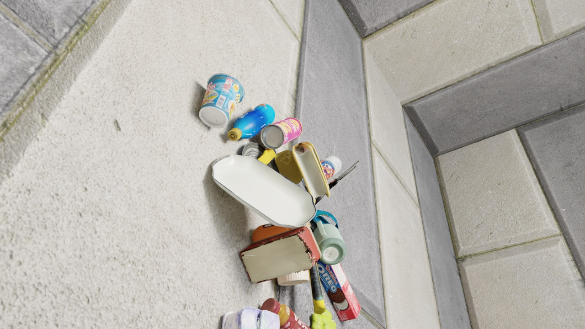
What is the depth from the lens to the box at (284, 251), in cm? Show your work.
Edge pixels: (239, 255), (320, 255)
Real size across the view ≈ 17.9 cm
Apparent size = 320 − 239 = 81 px
Focal length ≈ 420 px
Distance = focal length × real size / apparent size = 420 × 17.9 / 81 = 92.8 cm
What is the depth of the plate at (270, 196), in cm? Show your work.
Edge pixels: (216, 160), (308, 221)
Real size across the view ≈ 25.5 cm
Apparent size = √((308 − 216)² + (221 − 160)²) = 110 px
Distance = focal length × real size / apparent size = 420 × 25.5 / 110 = 97.4 cm
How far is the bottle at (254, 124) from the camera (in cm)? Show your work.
Edge pixels: (228, 138), (273, 109)
Real size across the view ≈ 14.6 cm
Apparent size = √((273 − 228)² + (138 − 109)²) = 54 px
Distance = focal length × real size / apparent size = 420 × 14.6 / 54 = 113.6 cm
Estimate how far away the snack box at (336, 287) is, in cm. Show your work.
Edge pixels: (320, 260), (349, 319)
Real size across the view ≈ 19.3 cm
Apparent size = √((349 − 320)² + (319 − 260)²) = 66 px
Distance = focal length × real size / apparent size = 420 × 19.3 / 66 = 122.8 cm
